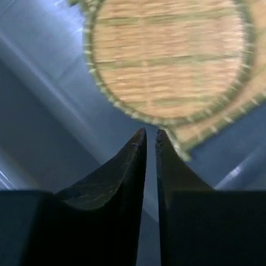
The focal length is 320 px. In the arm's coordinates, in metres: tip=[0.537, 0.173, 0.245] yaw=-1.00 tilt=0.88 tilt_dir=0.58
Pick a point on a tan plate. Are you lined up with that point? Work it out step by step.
Tan plate: at (169, 40)
Going straight down, the gripper lands at: (160, 112)
Gap right in the picture ≈ 0.009 m
Gap up in the picture ≈ 0.081 m
Picture right, in the arm's axes = (cos(yaw), sin(yaw)) = (cos(-1.00), sin(-1.00)) = (0.540, -0.841)
Picture up, in the arm's axes = (-sin(yaw), cos(yaw)) = (0.841, 0.540)
Move = gap right · picture right + gap up · picture up = 0.009 · (0.540, -0.841) + 0.081 · (0.841, 0.540) = (0.073, 0.036) m
New position = tip + move = (0.537, 0.173) + (0.073, 0.036) = (0.610, 0.209) m
Distance to move = √(0.073² + 0.036²) = 0.081 m
Lined up (within 0.02 m)? 0.081 ≥ 0.02, so no
